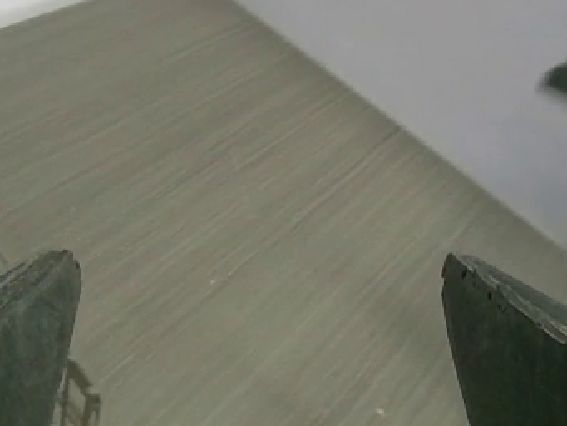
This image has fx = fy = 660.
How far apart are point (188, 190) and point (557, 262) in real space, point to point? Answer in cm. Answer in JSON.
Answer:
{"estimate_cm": 44.6}
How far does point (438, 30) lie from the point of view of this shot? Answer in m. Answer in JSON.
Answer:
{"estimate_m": 0.806}
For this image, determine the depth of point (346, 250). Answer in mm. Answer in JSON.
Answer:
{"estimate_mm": 699}
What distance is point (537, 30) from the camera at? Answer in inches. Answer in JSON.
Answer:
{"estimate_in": 28.7}
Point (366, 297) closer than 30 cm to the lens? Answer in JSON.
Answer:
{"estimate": false}
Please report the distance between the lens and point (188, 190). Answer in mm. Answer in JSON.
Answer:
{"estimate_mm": 688}
